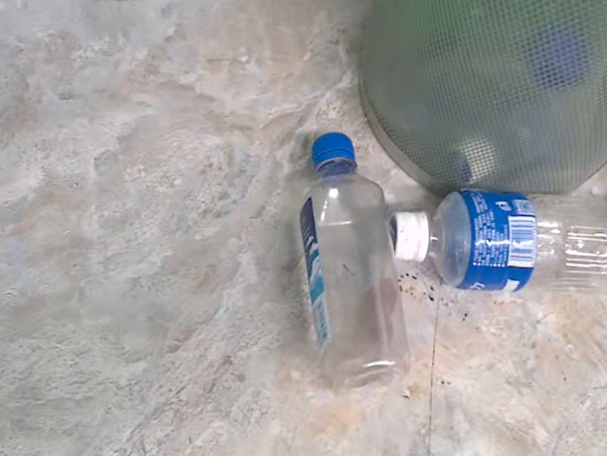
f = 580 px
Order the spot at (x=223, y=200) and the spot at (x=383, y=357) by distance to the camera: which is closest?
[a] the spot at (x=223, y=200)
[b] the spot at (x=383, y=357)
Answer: [b] the spot at (x=383, y=357)
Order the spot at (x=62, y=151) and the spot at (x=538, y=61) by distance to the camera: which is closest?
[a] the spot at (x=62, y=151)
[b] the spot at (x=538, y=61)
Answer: [b] the spot at (x=538, y=61)
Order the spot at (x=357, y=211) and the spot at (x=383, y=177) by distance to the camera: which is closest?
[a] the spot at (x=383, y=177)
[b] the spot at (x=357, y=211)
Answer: [b] the spot at (x=357, y=211)
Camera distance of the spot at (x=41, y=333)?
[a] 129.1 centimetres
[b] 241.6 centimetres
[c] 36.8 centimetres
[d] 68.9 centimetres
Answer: [c] 36.8 centimetres
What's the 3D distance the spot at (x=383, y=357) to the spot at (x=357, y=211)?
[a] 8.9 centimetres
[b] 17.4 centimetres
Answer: [a] 8.9 centimetres
